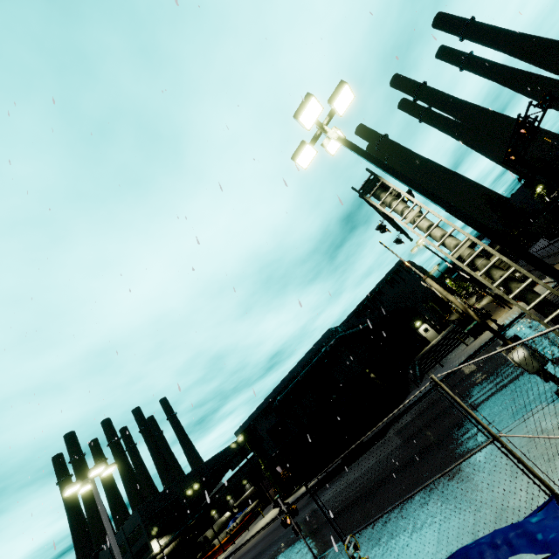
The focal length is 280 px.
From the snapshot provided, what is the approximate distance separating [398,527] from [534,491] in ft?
16.9

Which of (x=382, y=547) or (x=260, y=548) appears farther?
(x=260, y=548)

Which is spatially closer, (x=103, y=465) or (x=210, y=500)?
(x=103, y=465)

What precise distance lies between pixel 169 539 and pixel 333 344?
174ft

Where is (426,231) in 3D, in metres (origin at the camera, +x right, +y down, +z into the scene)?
(4.89, -1.58, 9.28)

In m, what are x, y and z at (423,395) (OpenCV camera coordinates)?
(12.51, 10.08, 24.34)

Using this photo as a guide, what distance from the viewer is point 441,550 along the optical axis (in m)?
7.06

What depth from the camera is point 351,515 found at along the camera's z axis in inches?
580

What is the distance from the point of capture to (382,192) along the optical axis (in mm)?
10031

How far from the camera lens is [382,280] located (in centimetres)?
5888

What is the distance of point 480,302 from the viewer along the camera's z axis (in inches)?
315

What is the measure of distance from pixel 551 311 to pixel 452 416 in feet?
34.2

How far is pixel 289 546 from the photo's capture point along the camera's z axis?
18984 millimetres

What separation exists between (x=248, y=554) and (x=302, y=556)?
18.0 meters

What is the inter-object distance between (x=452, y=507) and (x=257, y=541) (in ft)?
102

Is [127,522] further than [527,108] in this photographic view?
Yes

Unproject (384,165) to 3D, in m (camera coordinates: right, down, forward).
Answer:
(2.73, -2.96, 7.25)

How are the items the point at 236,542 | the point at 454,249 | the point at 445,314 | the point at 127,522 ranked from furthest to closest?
the point at 127,522 → the point at 445,314 → the point at 236,542 → the point at 454,249

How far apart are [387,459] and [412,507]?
900 cm

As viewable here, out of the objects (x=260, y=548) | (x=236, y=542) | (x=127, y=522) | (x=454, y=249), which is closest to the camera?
(x=454, y=249)

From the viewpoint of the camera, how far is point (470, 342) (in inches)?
1061

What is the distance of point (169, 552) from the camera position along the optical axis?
5203 centimetres

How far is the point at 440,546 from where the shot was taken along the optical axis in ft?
23.7
